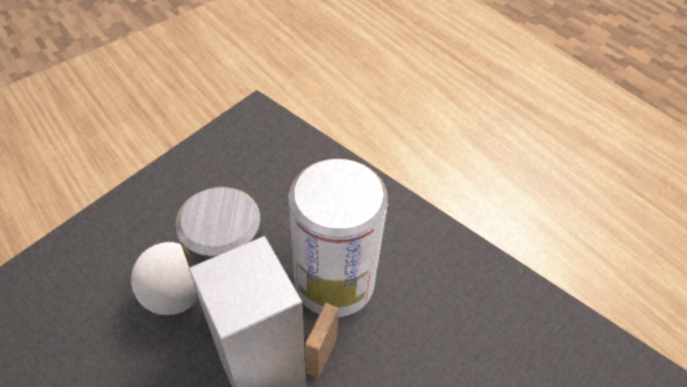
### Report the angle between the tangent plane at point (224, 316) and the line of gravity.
90 deg

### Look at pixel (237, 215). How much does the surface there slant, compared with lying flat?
0 deg

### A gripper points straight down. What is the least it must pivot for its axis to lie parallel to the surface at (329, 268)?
0 deg

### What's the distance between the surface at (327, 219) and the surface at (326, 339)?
93 millimeters

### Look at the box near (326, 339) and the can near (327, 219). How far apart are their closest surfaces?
14 millimeters

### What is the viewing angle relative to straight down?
39 deg

